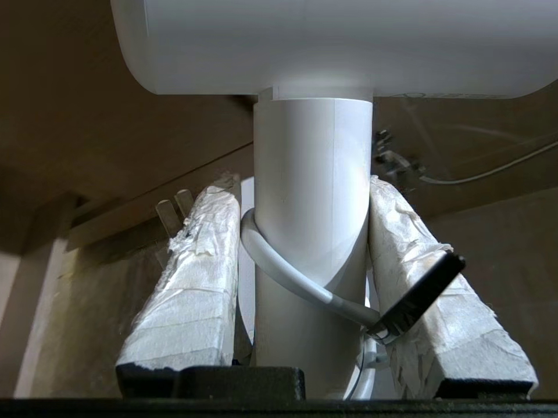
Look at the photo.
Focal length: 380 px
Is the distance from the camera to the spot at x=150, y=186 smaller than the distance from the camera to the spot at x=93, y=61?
No
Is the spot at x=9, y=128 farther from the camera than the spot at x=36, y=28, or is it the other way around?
The spot at x=9, y=128
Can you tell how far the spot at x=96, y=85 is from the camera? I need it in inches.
13.5 inches
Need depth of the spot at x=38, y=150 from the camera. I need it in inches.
17.0 inches
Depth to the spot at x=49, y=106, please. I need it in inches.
14.4 inches
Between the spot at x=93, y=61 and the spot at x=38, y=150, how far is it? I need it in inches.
7.0 inches
